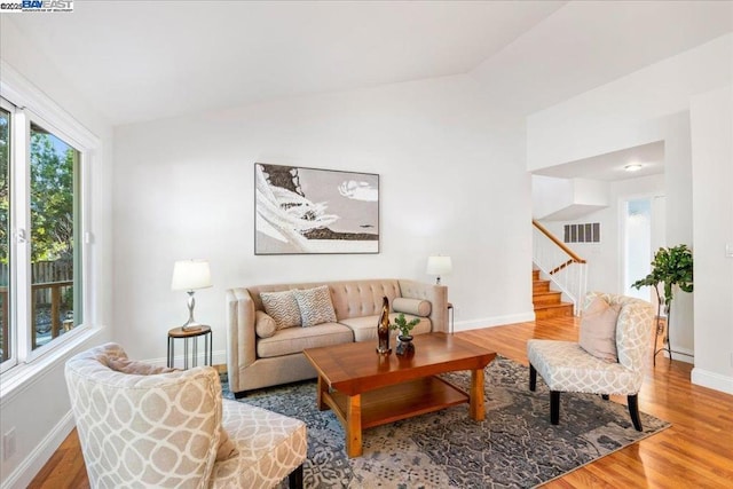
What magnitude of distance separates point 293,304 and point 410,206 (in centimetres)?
212

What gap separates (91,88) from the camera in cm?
242

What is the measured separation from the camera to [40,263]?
221cm

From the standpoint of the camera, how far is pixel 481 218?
5086mm

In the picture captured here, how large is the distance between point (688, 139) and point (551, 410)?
3.26 metres

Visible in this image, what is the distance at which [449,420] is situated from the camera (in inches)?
94.8

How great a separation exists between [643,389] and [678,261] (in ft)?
4.59

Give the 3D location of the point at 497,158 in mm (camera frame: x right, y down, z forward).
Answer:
(2011, -1318, 5180)

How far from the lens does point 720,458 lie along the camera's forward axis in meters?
2.00

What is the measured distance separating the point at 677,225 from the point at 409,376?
3618 millimetres

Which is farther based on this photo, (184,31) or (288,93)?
(288,93)

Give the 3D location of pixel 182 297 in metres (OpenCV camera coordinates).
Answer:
(-1.86, 0.53, 3.43)

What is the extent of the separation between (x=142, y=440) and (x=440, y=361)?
5.81ft

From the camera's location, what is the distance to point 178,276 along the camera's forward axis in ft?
9.33

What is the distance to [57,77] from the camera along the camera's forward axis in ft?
7.04

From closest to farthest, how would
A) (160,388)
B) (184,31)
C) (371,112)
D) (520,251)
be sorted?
(160,388)
(184,31)
(371,112)
(520,251)

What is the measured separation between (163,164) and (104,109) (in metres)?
0.65

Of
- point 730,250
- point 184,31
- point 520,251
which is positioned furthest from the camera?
point 520,251

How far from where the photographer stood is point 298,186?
388 cm

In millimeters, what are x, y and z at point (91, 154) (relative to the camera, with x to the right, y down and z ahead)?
(-2353, -773, 2885)

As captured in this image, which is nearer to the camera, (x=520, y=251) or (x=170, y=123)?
(x=170, y=123)

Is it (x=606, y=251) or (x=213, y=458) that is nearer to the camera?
(x=213, y=458)

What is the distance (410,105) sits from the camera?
4547mm
